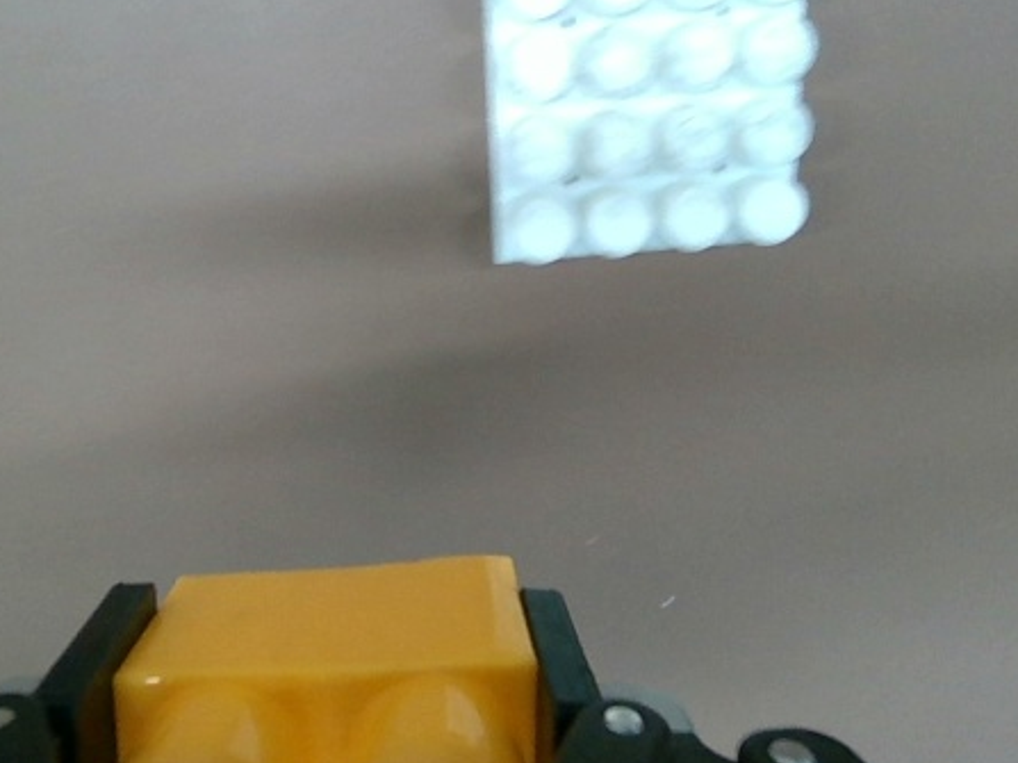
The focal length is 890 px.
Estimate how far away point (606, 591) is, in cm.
43.0
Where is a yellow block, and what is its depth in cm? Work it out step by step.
Position in the image: (356, 698)
Opposite edges: (117, 692), (534, 692)
Size in pixels = 534 - 117 = 417 px
Actual size ≈ 6.2 cm
Distance from the camera = focal length × actual size / size in pixels = 890 × 6.2 / 417 = 13.2 cm
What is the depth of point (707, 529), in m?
0.423
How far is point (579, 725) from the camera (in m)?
0.112
